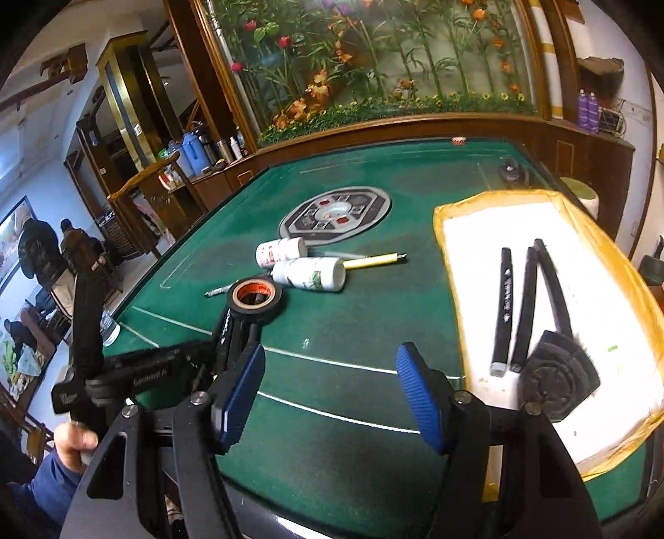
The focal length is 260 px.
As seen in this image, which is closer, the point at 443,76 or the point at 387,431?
the point at 387,431

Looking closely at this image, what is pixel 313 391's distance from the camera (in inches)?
7.56

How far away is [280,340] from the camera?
0.242 metres

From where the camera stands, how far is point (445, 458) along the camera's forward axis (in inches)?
4.85

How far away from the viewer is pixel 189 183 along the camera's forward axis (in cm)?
113.9

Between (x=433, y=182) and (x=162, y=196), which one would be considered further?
(x=162, y=196)

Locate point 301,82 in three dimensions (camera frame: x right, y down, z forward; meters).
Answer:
(-0.175, -1.147, 1.157)

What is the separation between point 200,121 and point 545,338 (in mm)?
2270

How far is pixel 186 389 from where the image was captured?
0.210 m

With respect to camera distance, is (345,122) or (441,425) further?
(345,122)

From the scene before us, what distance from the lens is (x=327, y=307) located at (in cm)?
25.9

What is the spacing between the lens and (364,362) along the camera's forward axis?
200mm

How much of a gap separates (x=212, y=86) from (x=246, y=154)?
0.605m

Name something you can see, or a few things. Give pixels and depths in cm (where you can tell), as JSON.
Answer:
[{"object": "yellow pen", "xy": [375, 261], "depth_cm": 27.9}, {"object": "green counter", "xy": [332, 323], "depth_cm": 24.1}, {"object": "dark fan-shaped block", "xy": [557, 381]}]

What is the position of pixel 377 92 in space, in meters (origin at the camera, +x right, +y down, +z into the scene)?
(0.253, -1.020, 1.102)

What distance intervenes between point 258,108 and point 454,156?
1.415 metres

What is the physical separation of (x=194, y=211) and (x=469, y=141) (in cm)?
175.3

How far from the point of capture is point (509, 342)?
0.153 m
